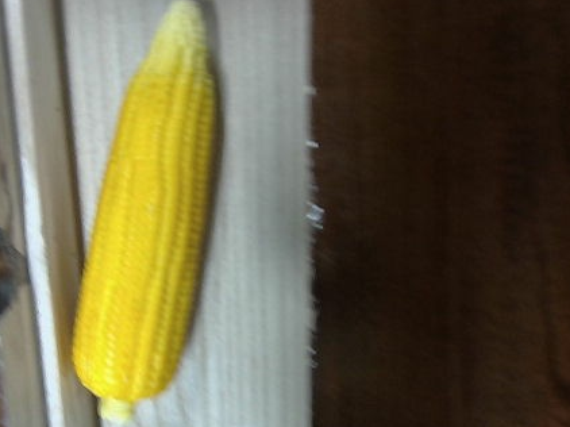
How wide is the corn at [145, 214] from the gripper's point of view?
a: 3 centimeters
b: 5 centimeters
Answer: b
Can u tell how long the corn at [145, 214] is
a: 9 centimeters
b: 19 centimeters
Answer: b
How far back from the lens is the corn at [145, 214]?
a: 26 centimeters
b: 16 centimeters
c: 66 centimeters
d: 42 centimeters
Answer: a
